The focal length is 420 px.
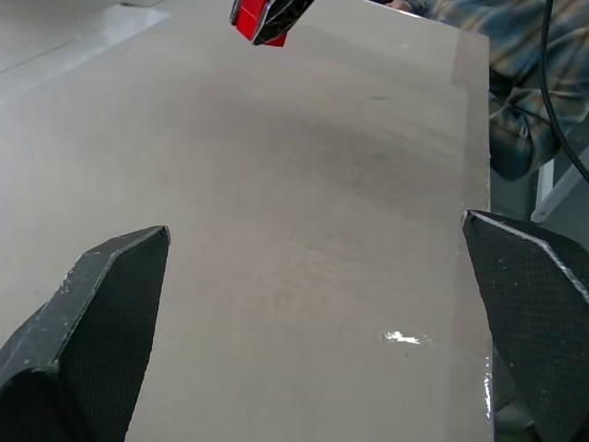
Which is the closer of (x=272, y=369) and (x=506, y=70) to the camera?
(x=272, y=369)

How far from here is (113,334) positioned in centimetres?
6.9

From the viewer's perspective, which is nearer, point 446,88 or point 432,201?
point 432,201

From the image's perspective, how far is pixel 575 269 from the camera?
69 millimetres

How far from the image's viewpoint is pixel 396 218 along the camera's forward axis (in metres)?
0.287

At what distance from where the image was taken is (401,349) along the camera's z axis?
0.708 feet

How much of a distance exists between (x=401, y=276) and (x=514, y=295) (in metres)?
0.171

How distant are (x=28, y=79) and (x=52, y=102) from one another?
42 mm

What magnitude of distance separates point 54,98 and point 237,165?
0.155 meters

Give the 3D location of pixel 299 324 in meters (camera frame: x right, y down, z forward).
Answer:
(0.002, 0.053, 0.214)

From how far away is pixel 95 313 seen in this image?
0.211ft

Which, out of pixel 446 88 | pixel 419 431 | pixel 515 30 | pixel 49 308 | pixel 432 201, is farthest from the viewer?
pixel 515 30

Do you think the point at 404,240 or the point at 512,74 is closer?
the point at 404,240

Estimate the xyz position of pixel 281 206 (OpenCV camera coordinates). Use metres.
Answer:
(-0.009, -0.009, 0.273)

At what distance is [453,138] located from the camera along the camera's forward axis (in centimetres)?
38.4

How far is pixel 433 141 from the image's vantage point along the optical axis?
1.219 feet

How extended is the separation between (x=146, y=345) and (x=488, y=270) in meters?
0.074

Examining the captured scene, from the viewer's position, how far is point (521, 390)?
7.9 cm

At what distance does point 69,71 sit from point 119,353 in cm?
34.4

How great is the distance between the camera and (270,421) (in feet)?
0.574

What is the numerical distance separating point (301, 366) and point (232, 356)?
3.3 centimetres

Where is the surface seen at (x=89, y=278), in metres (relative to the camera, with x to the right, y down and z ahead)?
(-0.034, 0.010, 0.068)

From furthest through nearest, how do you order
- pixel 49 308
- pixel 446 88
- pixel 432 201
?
pixel 446 88
pixel 432 201
pixel 49 308
